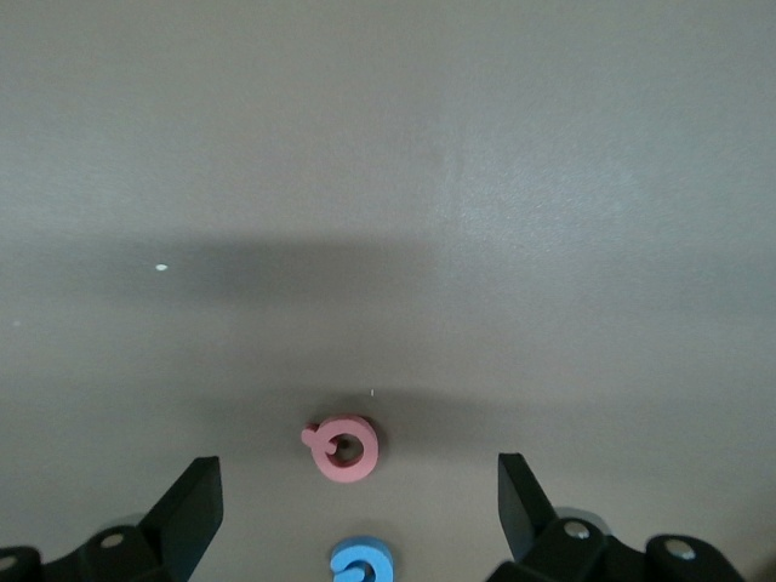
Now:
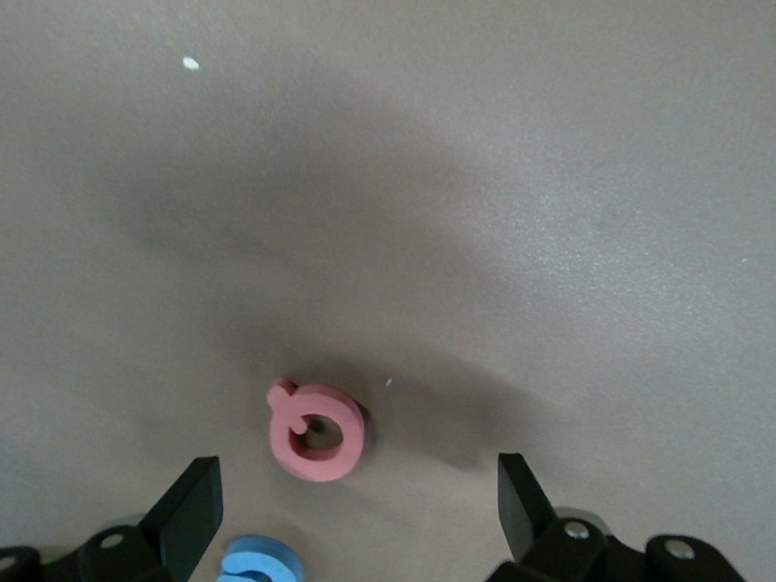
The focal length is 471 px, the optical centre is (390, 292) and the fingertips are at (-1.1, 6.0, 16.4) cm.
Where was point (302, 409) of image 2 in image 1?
[327, 436]
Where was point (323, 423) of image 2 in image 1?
[347, 440]
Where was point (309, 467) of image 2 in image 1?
[346, 472]
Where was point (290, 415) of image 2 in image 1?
[322, 443]
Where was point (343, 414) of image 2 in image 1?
[358, 429]
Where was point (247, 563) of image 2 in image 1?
[346, 557]
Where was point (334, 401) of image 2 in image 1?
[349, 423]
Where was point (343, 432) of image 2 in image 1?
[362, 441]
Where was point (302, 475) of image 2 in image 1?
[344, 480]
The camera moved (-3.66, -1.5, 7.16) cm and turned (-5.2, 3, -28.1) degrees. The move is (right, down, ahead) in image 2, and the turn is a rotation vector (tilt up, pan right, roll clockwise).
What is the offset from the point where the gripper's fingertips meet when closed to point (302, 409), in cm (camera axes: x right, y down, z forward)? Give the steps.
Match in image 1: (327, 436)
Lens distortion: small
Corrected for the turn = (327, 436) rotated by (5.2, -3, 28.1) degrees = (254, 342)
Disparity in y = 342 - 409 = -67 px
Pixels from centre = 342 - 292 = 50 px
Depth = (focal length * move down - pixels from centre * move ahead) / disparity = (471 * (-1.5) - 50 * 7.16) / (-67) = (-706.5 - 358) / (-67) = -1064.5 / (-67) = 15.9 cm
Right of the camera = (x - centre x) * depth / focal length = (302 - 390) * 15.9 / 471 = -3.0 cm
Down from the camera = (y - centre y) * depth / focal length = (409 - 292) * 15.9 / 471 = 3.9 cm
Offset = (right, down, depth) - fingertips = (-3.0, 3.9, 15.9) - (-1.1, 6.0, 16.4) = (-1.9, -2.1, -0.5) cm
Would closing now pinch that exact spot? no
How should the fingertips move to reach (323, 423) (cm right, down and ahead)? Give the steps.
Match in image 1: (347, 440)
Lens distortion: small
Corrected for the turn = (347, 440) rotated by (5.2, -3, 28.1) degrees = (270, 354)
Disparity in y = 354 - 423 = -69 px
Pixels from centre = 354 - 292 = 62 px
Depth = (focal length * move down - pixels from centre * move ahead) / disparity = (471 * (-1.5) - 62 * 7.16) / (-69) = (-706.5 - 443.92) / (-69) = -1150.42 / (-69) = 16.7 cm
Right of the camera = (x - centre x) * depth / focal length = (323 - 390) * 16.7 / 471 = -2.4 cm
Down from the camera = (y - centre y) * depth / focal length = (423 - 292) * 16.7 / 471 = 4.6 cm
Offset = (right, down, depth) - fingertips = (-2.4, 4.6, 16.7) - (-1.1, 6.0, 16.4) = (-1.3, -1.4, 0.3) cm
Would closing now pinch that exact spot? maybe
